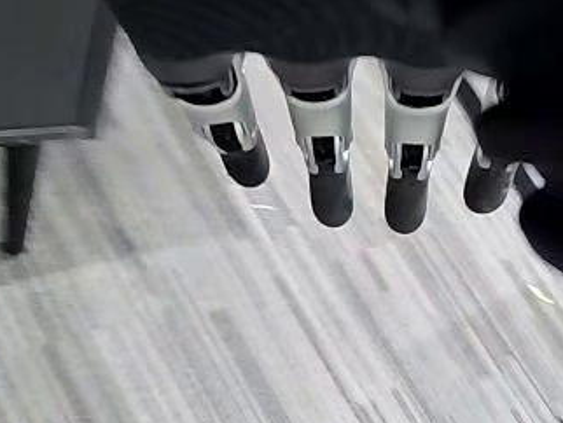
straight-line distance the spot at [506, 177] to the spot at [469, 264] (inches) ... 38.2
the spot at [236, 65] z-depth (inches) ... 4.7
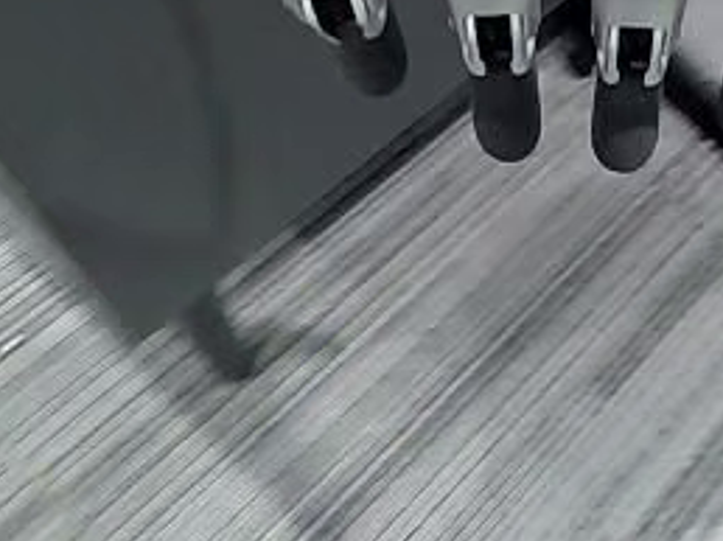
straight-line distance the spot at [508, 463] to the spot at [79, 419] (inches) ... 10.7
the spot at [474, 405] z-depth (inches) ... 24.5
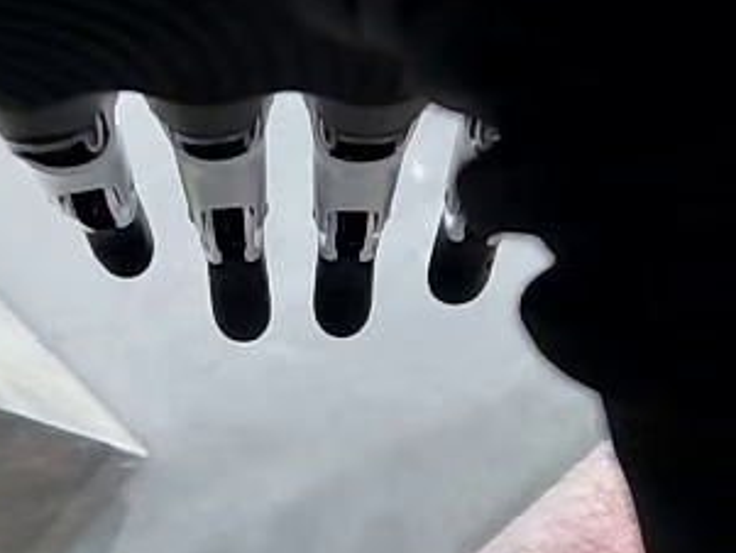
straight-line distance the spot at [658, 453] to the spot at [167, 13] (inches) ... 2.3
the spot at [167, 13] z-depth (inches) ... 2.8
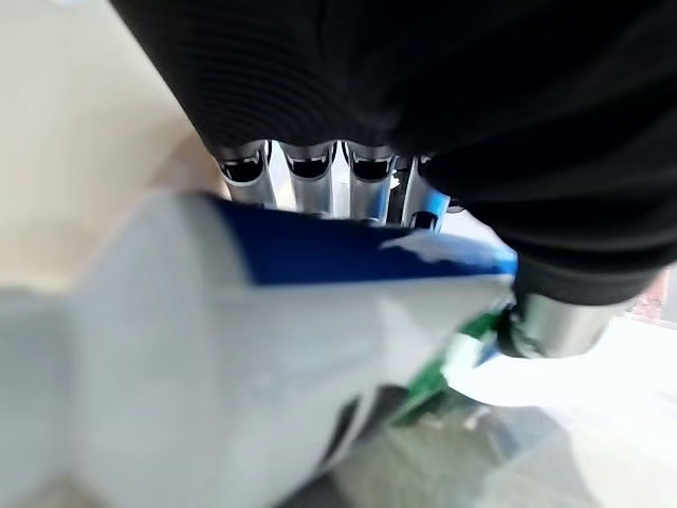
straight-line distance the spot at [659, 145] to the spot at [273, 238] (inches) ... 2.9
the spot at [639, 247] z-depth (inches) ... 2.8
